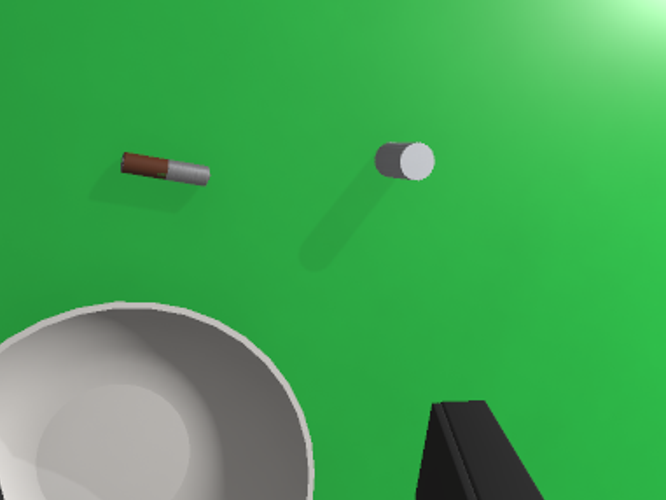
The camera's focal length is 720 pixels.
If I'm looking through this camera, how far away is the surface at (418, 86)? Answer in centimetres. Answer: 40 cm, roughly.
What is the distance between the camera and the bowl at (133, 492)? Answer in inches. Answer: 15 in, roughly.
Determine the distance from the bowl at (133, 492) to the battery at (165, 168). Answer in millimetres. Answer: Somewhere around 172 mm.
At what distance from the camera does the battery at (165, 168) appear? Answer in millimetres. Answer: It's roughly 346 mm from the lens.
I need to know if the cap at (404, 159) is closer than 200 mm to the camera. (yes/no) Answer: no
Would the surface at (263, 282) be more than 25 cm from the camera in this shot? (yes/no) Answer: yes
